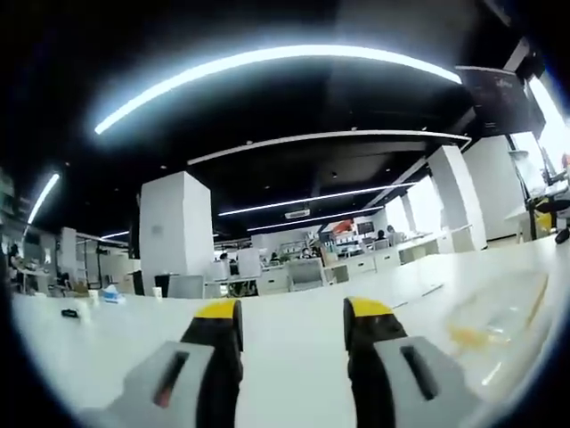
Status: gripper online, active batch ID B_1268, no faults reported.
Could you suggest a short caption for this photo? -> Gripper above a white office table
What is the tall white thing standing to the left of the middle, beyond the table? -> It's a square white pillar.
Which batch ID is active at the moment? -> B_1268
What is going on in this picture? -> A two-fingered gripper with yellow tips points across a white table in an open office with a dark ceiling and long strip lights.
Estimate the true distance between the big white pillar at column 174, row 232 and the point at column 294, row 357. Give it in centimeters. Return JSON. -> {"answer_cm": 285.5}
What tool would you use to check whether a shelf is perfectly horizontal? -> A spirit level
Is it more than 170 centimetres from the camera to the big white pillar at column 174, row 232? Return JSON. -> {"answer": true}
